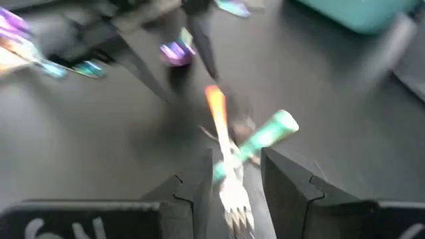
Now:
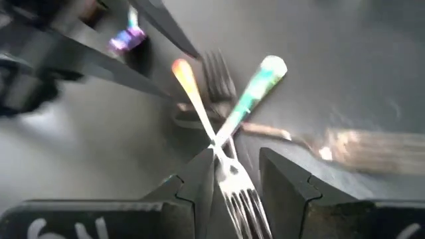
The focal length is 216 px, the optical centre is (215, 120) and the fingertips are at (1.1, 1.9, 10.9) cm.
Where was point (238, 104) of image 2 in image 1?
[250, 139]
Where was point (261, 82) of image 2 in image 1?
[273, 129]
